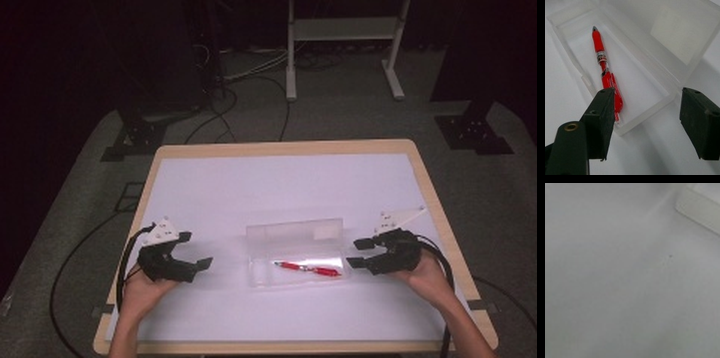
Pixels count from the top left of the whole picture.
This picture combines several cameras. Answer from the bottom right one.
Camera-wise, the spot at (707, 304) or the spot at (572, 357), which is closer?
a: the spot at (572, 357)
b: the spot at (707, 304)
a

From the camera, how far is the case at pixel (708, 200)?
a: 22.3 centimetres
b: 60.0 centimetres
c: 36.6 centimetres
a

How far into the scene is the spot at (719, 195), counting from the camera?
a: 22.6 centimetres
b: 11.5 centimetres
a

